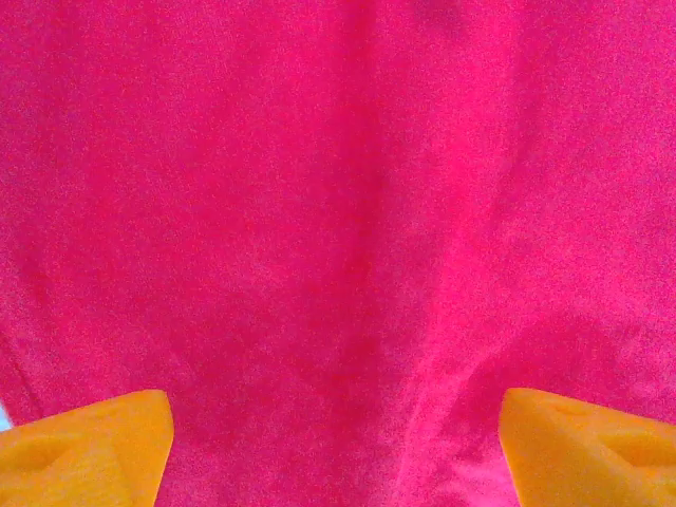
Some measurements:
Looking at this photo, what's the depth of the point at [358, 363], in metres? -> Somewhere near 0.138 metres.
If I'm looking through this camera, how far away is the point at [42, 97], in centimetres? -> It's 10.5 centimetres away.
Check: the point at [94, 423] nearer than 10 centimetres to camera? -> Yes.
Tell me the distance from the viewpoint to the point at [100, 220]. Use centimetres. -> Around 11.5 centimetres.
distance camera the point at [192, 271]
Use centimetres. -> Looks like 12.2 centimetres.
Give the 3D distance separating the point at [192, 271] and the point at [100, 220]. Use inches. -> approx 1.1 inches
